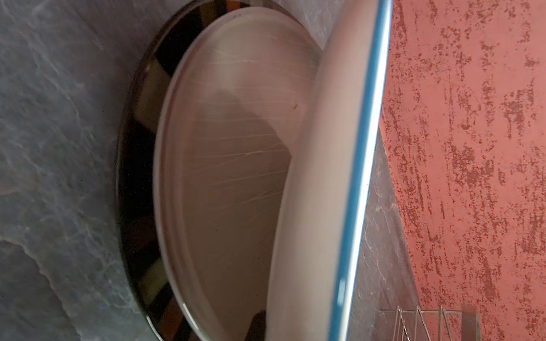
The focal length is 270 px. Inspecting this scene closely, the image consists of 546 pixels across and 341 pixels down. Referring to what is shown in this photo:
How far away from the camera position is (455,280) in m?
0.531

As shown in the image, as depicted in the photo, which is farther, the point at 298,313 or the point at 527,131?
the point at 527,131

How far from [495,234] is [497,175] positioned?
108 mm

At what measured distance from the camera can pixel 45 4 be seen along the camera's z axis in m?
0.110

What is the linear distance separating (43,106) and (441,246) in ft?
1.954

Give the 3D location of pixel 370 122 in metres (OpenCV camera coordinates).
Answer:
(0.024, -0.011, 0.066)

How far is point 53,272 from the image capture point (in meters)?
0.107

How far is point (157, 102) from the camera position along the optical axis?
0.113m

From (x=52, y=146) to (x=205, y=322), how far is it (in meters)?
0.090

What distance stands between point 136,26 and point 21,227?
3.74 inches

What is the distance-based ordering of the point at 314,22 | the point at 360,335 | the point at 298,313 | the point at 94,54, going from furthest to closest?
the point at 360,335, the point at 314,22, the point at 94,54, the point at 298,313

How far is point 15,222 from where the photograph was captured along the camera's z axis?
10.0 cm

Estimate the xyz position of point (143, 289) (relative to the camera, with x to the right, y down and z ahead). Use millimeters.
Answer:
(-50, 43, 107)

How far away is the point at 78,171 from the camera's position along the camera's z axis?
0.115m

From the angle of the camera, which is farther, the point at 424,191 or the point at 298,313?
the point at 424,191

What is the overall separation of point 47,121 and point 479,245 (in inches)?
23.27

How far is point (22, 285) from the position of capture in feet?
0.329

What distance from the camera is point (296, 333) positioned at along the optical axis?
0.060 m

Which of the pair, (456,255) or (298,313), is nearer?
(298,313)

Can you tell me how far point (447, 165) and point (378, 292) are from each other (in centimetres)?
21.9

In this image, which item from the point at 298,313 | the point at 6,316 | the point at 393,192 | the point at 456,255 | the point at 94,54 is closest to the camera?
the point at 298,313

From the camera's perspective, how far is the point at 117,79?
12.8 cm

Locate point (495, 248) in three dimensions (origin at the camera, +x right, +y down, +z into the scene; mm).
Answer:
(381, 125, 453)
